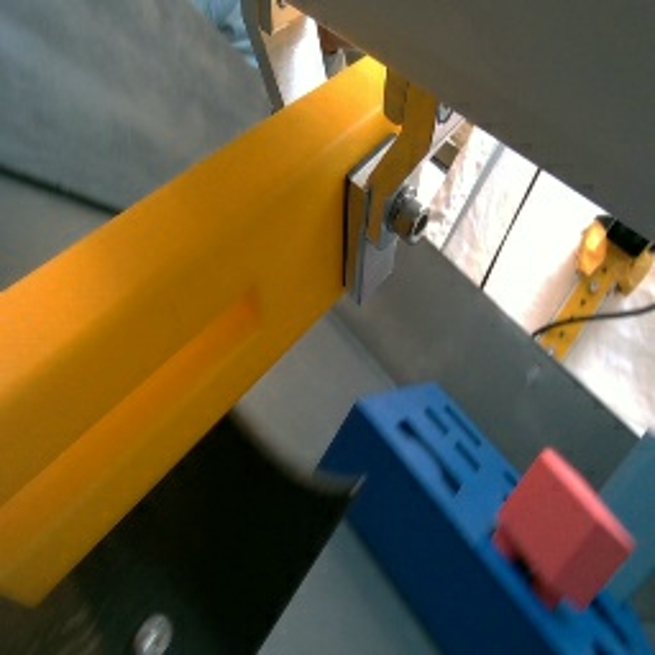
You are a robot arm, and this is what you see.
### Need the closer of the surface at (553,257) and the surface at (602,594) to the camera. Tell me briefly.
It's the surface at (602,594).

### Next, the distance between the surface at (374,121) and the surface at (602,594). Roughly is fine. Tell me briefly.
About 347 millimeters apart.

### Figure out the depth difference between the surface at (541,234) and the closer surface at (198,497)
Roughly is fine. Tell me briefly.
by 423 millimeters

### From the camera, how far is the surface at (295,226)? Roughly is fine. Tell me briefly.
About 112 millimeters from the camera.

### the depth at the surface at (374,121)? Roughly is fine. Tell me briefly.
I'd say 122 millimeters.

